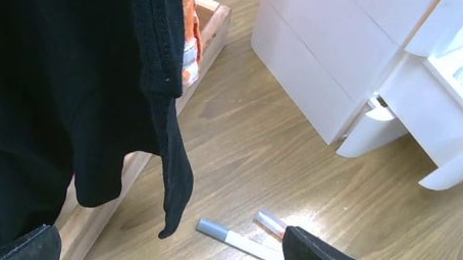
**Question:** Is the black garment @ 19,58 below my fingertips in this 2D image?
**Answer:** No.

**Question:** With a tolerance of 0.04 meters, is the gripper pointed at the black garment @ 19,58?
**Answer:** No

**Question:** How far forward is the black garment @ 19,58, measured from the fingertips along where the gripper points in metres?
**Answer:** About 0.107 meters along the axis.

